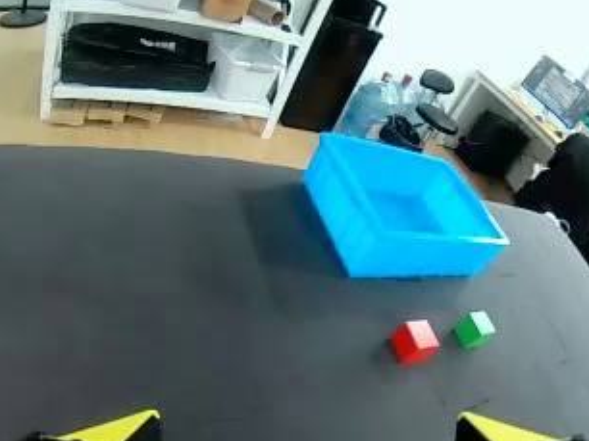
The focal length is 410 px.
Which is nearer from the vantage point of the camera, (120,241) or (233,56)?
(120,241)

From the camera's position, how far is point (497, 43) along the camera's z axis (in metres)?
2.416

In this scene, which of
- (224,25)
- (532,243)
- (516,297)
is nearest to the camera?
(516,297)

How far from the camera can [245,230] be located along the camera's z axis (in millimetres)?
406

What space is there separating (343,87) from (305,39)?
46.6cm

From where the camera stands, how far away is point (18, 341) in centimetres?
22.6

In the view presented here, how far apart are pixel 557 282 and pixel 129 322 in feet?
2.273

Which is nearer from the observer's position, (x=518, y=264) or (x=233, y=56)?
(x=518, y=264)

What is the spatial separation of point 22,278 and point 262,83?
1758 millimetres

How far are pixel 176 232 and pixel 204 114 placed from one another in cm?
174.2

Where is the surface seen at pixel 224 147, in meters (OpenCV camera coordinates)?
(-0.322, -0.341, 1.833)

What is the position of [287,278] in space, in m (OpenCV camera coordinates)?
(-0.006, 0.054, 0.379)

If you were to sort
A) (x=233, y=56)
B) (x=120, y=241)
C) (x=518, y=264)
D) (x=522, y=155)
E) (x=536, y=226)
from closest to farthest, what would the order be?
(x=120, y=241), (x=518, y=264), (x=536, y=226), (x=233, y=56), (x=522, y=155)

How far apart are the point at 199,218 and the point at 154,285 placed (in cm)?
9.8

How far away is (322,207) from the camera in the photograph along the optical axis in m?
0.465

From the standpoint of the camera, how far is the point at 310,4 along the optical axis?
195.0 centimetres

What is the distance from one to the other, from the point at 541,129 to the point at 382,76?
1061 mm

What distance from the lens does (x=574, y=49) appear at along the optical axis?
2.542 metres

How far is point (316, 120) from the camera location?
2.243m

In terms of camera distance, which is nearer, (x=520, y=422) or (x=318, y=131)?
(x=520, y=422)

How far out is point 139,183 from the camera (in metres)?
0.398

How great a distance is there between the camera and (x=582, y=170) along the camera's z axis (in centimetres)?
150.4

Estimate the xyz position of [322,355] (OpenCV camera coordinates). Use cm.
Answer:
(2.3, 11.3, 32.7)
